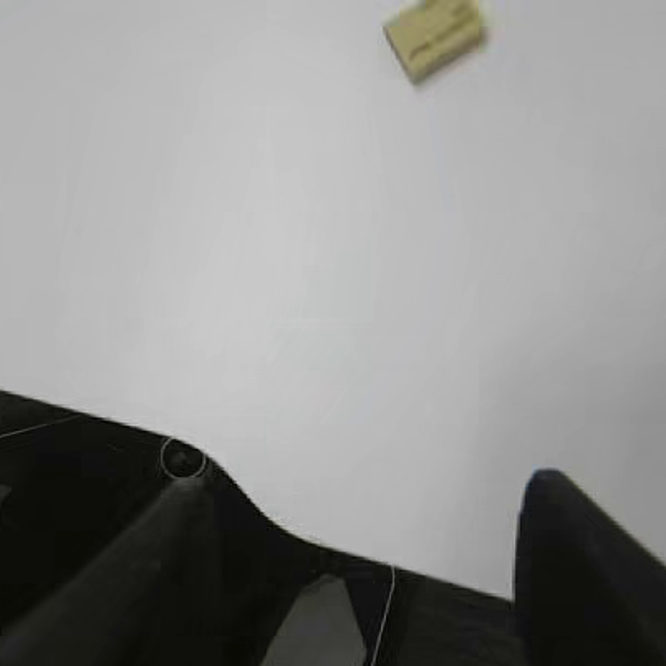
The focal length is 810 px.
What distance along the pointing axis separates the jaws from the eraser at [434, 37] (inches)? The eraser at [434, 37] is 8.2 inches ahead.
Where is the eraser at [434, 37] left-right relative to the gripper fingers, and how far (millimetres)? 28 millimetres right.
